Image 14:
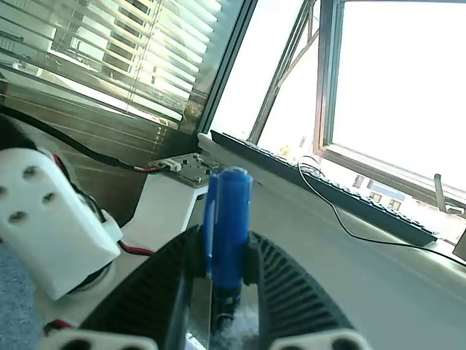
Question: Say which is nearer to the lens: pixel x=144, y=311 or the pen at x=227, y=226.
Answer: pixel x=144, y=311

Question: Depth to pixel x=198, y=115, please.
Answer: 27.8 inches

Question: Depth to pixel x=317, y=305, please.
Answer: 3.5 inches

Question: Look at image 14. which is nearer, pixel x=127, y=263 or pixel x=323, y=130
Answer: pixel x=127, y=263

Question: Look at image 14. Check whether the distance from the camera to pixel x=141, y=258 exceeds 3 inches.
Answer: yep

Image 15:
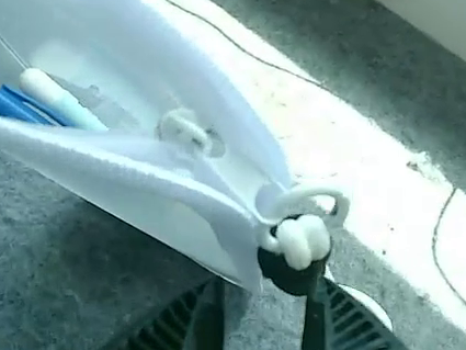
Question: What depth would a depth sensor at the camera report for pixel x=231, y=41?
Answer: 15.8 inches

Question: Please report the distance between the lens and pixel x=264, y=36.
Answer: 16.0 inches

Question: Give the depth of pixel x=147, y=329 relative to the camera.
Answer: 4.1 inches

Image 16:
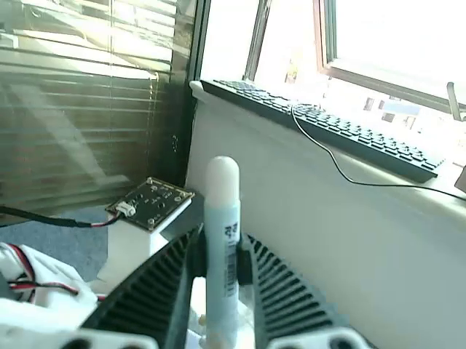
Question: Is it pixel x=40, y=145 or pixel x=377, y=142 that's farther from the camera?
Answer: pixel x=40, y=145

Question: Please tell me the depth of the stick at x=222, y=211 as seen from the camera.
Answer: 4.4 inches

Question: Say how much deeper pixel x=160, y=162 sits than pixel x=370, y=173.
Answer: 12.7 inches

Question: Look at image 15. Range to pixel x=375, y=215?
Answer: 12.8 inches

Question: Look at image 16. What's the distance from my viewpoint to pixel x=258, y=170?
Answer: 24.1 inches

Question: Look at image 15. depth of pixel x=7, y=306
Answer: 10.4 inches

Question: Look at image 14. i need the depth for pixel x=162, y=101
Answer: 26.1 inches

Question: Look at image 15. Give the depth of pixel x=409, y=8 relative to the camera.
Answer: 17.1 inches

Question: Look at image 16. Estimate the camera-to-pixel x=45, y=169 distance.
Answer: 23.6 inches

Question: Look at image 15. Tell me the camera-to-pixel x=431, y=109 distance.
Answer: 15.2 inches

